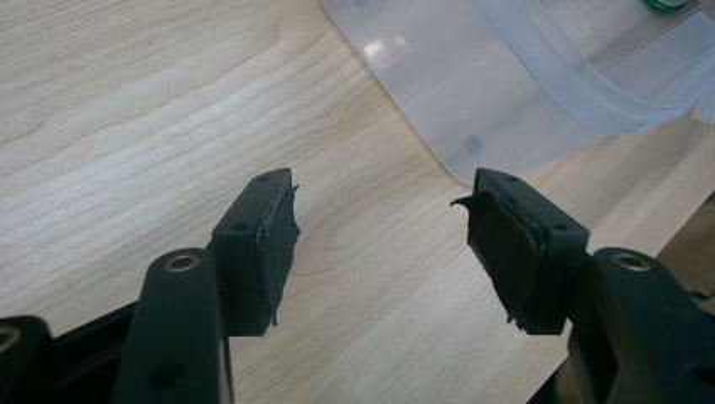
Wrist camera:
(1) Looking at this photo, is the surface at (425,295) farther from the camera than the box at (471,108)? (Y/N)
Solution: N
